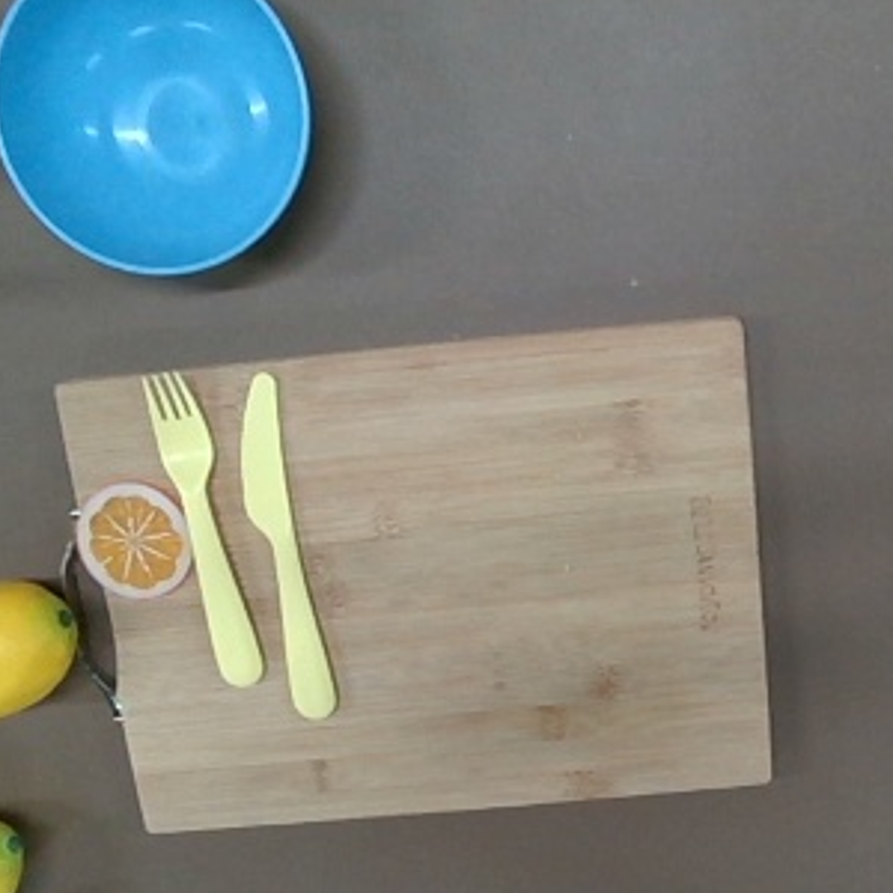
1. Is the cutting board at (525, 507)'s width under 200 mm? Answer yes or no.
No
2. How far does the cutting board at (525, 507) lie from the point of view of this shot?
560 mm
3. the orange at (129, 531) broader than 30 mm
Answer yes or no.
Yes
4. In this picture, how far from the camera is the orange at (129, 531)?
560 mm
